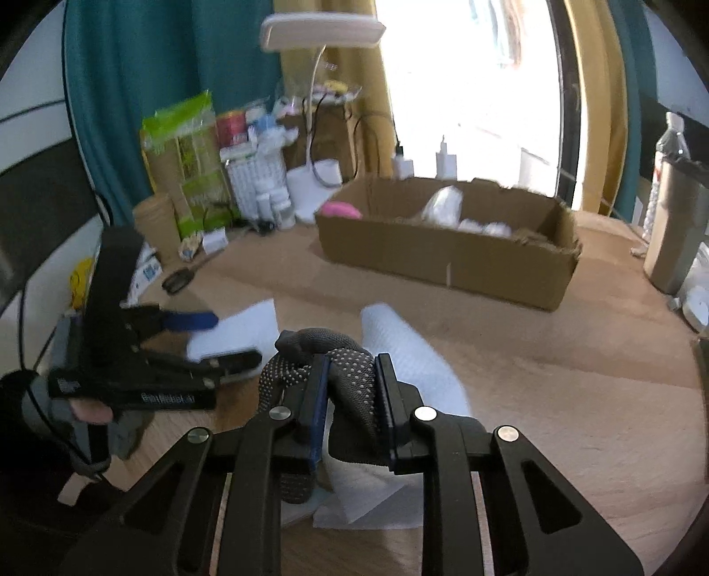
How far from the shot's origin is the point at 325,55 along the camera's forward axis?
436 millimetres

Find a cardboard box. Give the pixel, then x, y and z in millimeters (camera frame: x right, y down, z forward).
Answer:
(448, 247), at (82, -35, 217)

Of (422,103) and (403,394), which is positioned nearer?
(403,394)

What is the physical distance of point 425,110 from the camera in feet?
4.446

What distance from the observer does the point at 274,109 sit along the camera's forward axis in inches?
17.91

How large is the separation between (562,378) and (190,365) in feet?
0.878

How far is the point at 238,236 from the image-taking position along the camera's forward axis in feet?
1.399

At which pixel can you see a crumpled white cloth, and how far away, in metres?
(411, 360), 0.159 metres

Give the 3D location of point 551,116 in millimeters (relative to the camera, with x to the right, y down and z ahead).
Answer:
(956, -821, 828)

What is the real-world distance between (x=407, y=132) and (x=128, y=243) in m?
1.704

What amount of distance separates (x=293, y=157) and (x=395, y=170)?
217 millimetres

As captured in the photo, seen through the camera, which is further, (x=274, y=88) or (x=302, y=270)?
(x=274, y=88)

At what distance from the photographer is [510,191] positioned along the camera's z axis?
0.260 metres

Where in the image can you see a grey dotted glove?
[350, 377]

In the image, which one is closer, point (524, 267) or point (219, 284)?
point (524, 267)

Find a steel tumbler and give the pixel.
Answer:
[678,230]

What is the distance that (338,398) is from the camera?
0.349ft

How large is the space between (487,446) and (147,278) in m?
0.478

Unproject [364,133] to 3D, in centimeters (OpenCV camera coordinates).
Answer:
(3.0, -34.5, 53.3)

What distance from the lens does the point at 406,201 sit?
0.342 meters

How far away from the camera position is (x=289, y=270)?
32.4cm
